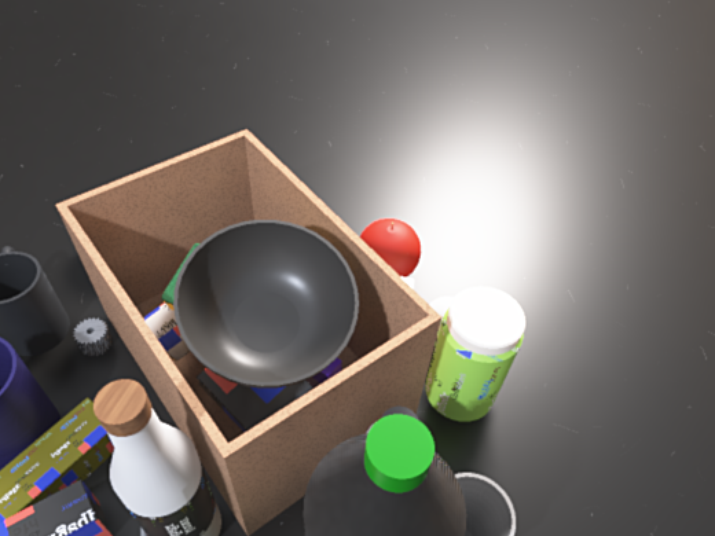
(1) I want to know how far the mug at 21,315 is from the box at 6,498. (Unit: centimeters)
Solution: 17.5 centimeters
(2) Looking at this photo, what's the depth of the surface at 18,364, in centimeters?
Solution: 50.4 centimeters
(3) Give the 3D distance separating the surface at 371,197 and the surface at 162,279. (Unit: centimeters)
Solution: 30.1 centimeters
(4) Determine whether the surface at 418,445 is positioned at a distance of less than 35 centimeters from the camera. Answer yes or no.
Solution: yes
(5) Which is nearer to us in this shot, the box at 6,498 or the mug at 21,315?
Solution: the box
